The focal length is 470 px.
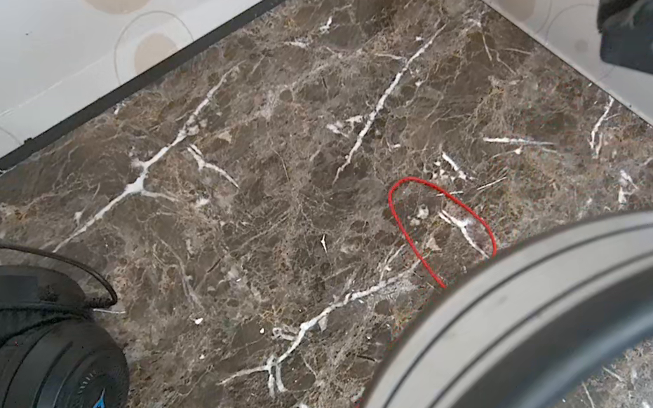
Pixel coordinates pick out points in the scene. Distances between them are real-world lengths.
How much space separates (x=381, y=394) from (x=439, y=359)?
0.047 ft

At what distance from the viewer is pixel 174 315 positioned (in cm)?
41.7

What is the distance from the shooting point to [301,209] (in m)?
0.481

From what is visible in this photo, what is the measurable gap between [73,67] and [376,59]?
1.090 ft

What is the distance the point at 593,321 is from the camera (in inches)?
2.25

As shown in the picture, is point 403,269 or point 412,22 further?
point 412,22

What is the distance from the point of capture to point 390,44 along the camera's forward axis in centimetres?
61.0

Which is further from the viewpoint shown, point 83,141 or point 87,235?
point 83,141

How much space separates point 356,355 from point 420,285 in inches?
3.61

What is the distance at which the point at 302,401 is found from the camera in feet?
1.263

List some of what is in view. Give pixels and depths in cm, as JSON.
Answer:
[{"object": "black headphones", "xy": [29, 381], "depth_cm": 28.9}]

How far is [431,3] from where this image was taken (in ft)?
2.147

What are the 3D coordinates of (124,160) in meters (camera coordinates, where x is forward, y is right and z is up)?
(0.496, -0.203, 0.037)

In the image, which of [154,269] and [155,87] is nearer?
[154,269]

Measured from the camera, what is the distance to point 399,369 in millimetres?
81

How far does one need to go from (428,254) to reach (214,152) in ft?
0.795

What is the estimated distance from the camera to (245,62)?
1.893 ft

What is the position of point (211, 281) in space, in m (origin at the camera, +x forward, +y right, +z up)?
(0.436, -0.105, -0.069)
